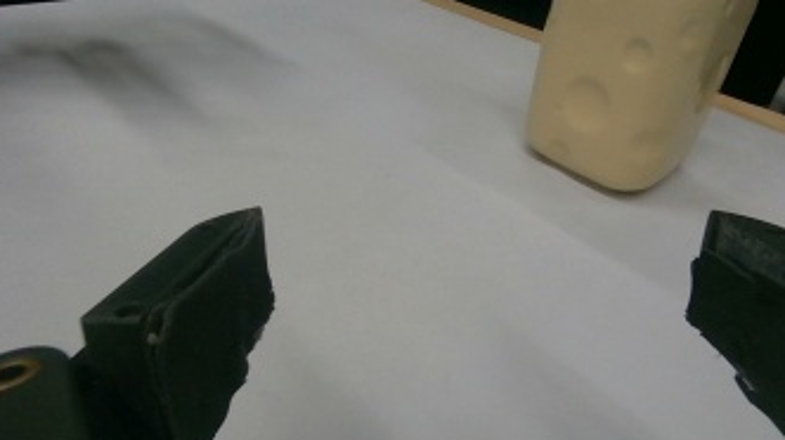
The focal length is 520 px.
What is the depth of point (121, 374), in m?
0.061
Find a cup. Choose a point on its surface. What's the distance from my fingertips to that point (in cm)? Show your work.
Where the fingertips would meet: pixel (467, 237), depth ≈ 11.2 cm
Cup: pixel (637, 72), depth ≈ 24.4 cm
Ahead = object depth - fingertip depth = 24.4 - 11.2 = 13.2 cm
Right of the fingertips ≈ 9.1 cm
Down from the fingertips ≈ -7.1 cm
Total distance = sqrt(ahead^2 + right^2 + down^2) = sqrt(13.2^2 + 9.1^2 + (-7.1)^2) = 17.5 cm
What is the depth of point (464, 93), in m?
0.383
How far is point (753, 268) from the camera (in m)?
0.077
